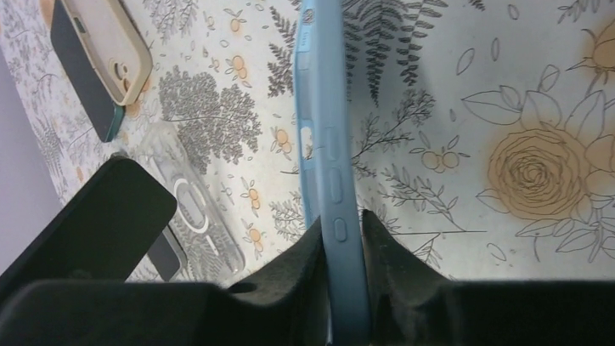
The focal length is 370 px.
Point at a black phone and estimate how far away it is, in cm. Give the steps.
Location: (106, 113)
Opposite edges: (53, 10), (116, 133)
Apparent span = √((116 - 53)² + (133 - 10)²) = 138 px
Actual span ≈ 15.1 cm
Depth = focal length · actual span / apparent span = 370 · 15.1 / 138 = 40.5 cm
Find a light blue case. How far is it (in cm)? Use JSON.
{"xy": [319, 69], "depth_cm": 12.8}
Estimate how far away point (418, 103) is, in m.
0.179
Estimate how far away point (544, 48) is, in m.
0.142
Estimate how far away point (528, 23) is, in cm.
14.3
